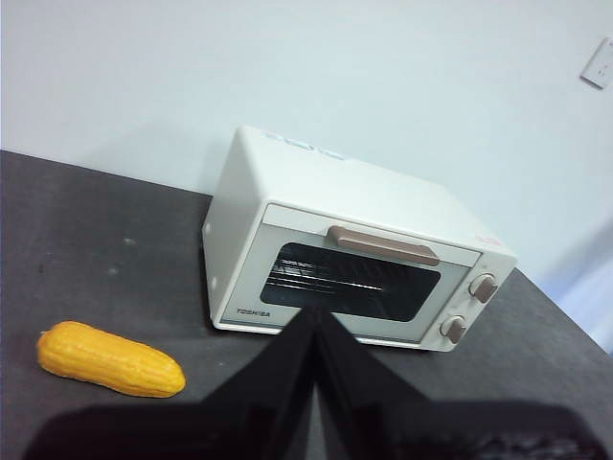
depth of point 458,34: 778 mm
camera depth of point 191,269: 609 mm
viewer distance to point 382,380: 85 mm
